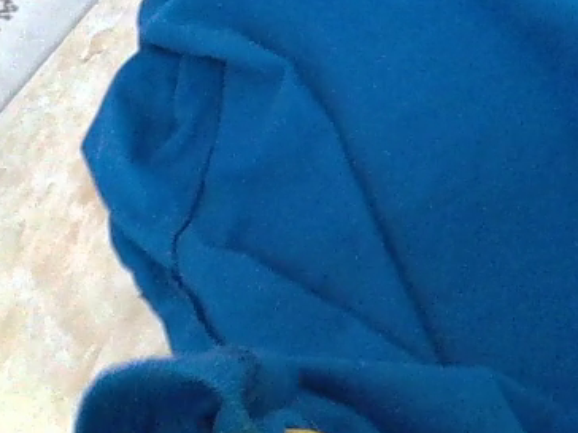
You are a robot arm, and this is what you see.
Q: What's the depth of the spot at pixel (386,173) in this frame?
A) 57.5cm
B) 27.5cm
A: B
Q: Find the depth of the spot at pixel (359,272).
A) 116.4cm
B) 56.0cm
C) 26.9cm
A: C
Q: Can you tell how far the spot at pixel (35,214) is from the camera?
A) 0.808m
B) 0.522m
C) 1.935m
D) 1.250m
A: B
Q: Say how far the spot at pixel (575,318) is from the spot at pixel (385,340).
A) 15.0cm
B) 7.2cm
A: B
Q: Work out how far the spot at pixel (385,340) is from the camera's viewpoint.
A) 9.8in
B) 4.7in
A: A
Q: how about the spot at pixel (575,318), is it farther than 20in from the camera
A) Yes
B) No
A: B
